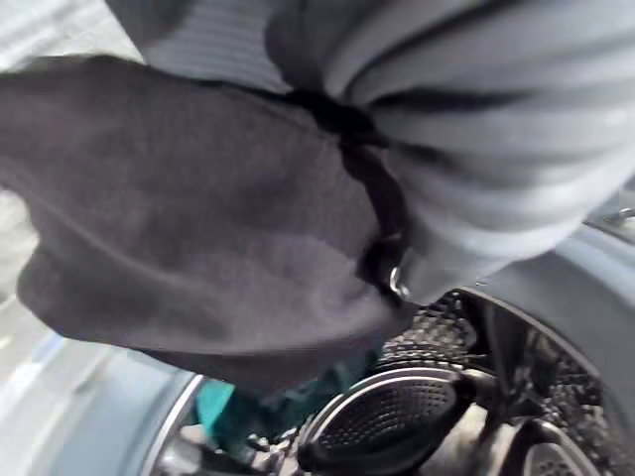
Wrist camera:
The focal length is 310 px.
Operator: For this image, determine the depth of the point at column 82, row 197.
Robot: 9.3 centimetres
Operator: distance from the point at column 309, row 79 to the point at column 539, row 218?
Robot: 5.6 centimetres
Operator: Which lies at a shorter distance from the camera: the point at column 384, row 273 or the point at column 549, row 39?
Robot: the point at column 549, row 39
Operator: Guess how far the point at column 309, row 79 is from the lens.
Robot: 7.0 centimetres
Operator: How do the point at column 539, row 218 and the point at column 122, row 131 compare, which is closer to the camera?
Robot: the point at column 539, row 218
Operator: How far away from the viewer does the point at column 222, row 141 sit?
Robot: 8.2 centimetres
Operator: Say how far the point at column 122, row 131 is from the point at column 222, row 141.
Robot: 3.2 centimetres
